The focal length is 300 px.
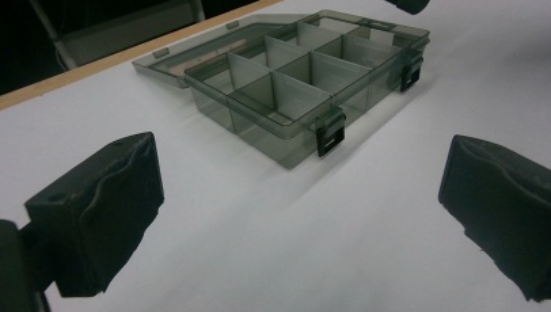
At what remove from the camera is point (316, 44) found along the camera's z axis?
0.31m

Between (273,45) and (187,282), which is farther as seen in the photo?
(273,45)

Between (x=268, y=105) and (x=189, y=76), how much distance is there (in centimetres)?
7.2

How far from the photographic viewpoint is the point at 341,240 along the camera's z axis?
16.7 cm

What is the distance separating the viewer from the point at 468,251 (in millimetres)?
155

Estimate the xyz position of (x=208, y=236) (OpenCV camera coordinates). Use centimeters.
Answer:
(-4.0, 4.9, 17.7)

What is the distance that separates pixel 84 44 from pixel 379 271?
1.74 metres

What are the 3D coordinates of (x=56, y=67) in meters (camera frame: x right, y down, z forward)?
(-0.996, -0.404, 1.344)

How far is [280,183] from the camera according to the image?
20.5 cm

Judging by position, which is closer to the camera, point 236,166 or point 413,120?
point 236,166

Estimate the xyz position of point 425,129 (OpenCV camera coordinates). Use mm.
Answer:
(122, -21, 236)

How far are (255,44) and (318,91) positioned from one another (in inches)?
4.72

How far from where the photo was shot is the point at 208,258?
0.17m

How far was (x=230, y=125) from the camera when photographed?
0.821 feet

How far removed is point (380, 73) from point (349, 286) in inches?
6.68

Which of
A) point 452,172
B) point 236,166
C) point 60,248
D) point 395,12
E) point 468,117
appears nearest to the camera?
point 60,248

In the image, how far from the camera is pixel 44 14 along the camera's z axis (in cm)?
123.7

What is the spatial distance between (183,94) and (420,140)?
0.771 ft

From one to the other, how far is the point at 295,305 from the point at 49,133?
280 mm

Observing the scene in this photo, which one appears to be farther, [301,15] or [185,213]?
[301,15]

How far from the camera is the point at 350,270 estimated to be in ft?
0.50

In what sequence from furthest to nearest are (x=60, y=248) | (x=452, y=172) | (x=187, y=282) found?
(x=187, y=282), (x=452, y=172), (x=60, y=248)

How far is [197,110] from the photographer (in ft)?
0.95
